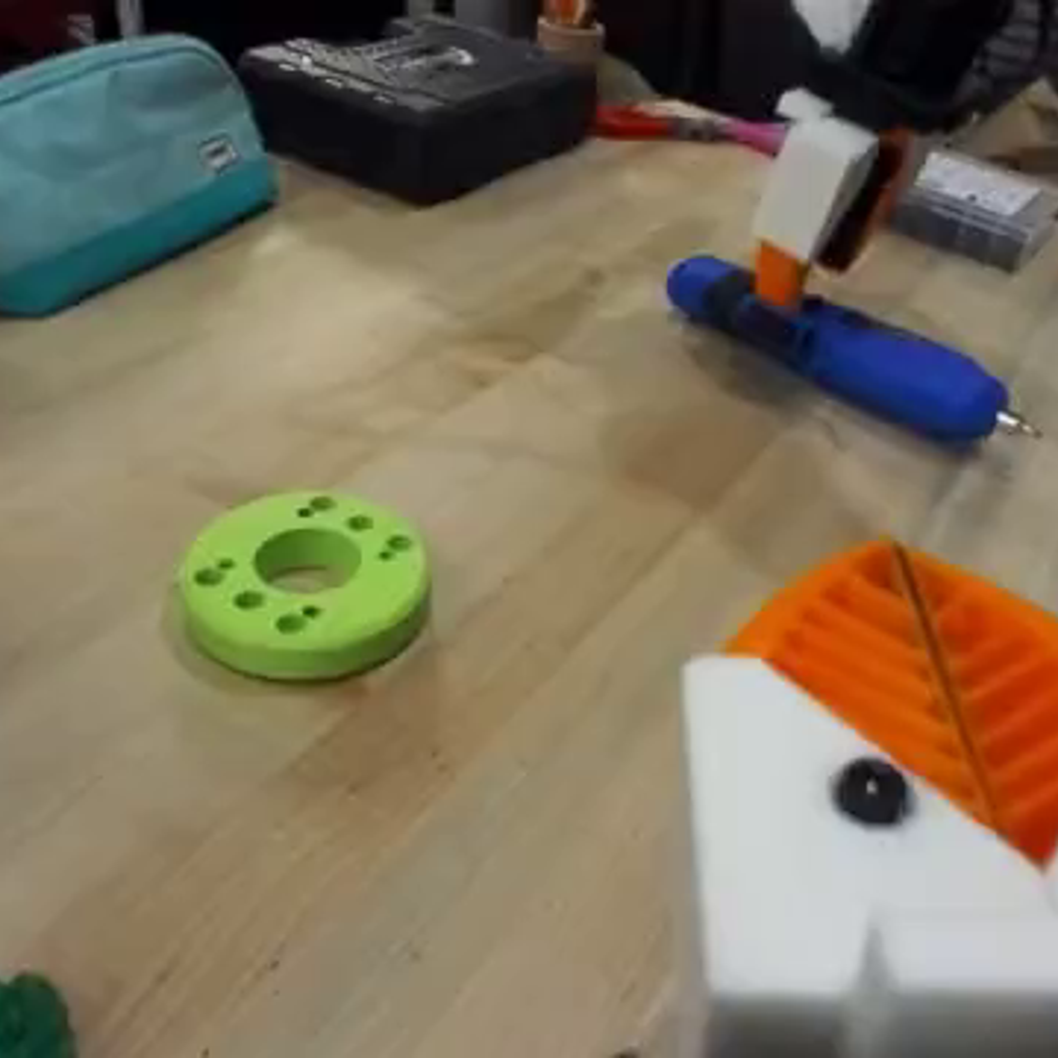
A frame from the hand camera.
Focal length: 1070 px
Relative to the camera, the teal pouch sits at a depth of 54.2 cm.
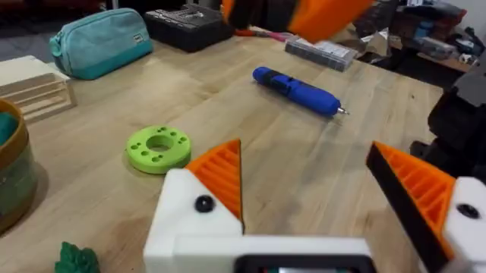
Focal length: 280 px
Relative to the camera, the teal pouch sits at a depth of 54.5 cm.
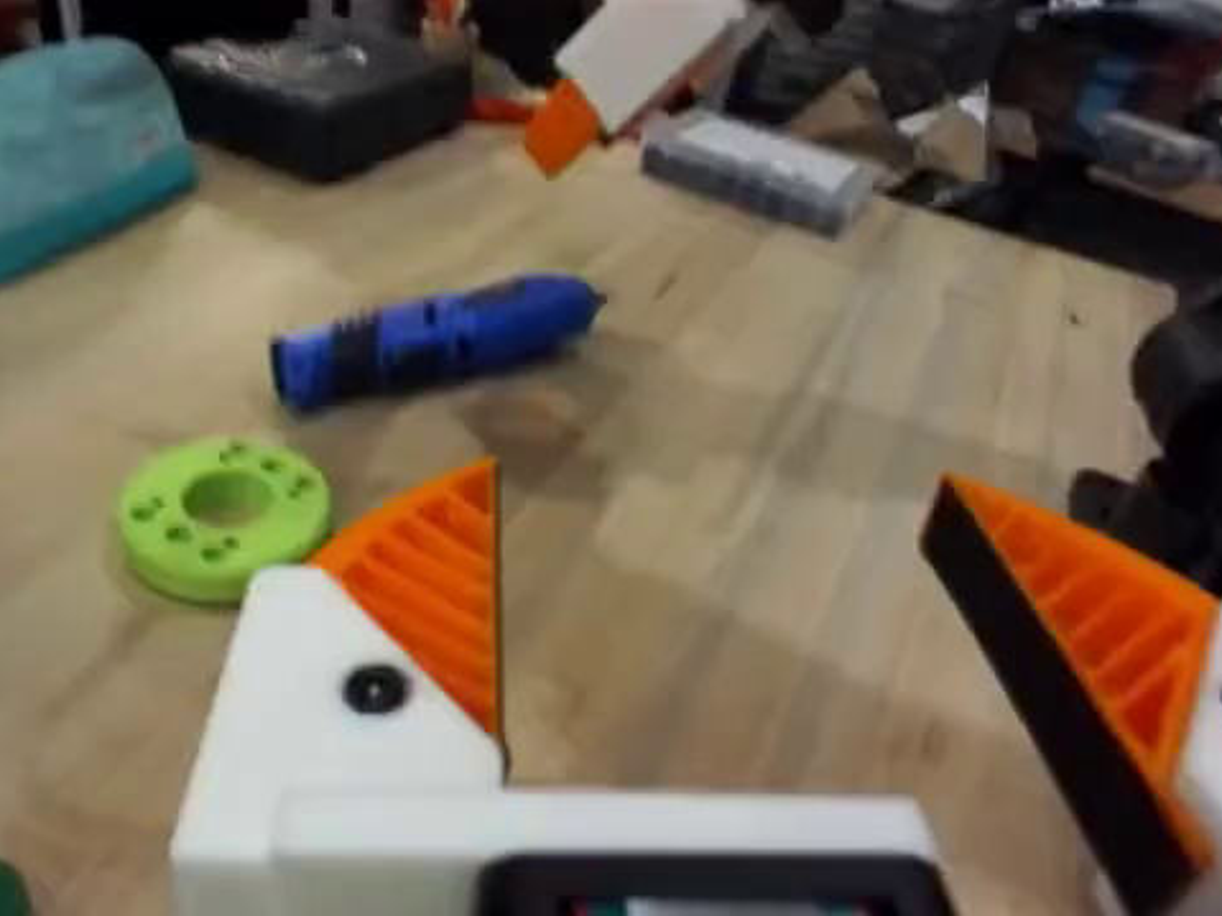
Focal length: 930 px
Relative to the camera, the teal pouch sits at a depth of 55.1 cm.
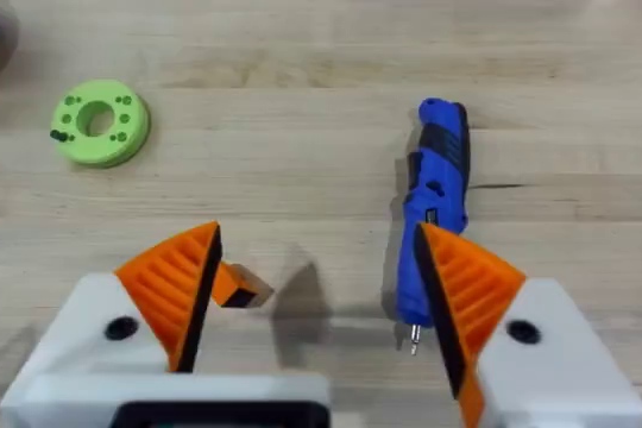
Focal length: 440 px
Relative to the camera, the bright green disc sits at a depth of 40.8 cm.
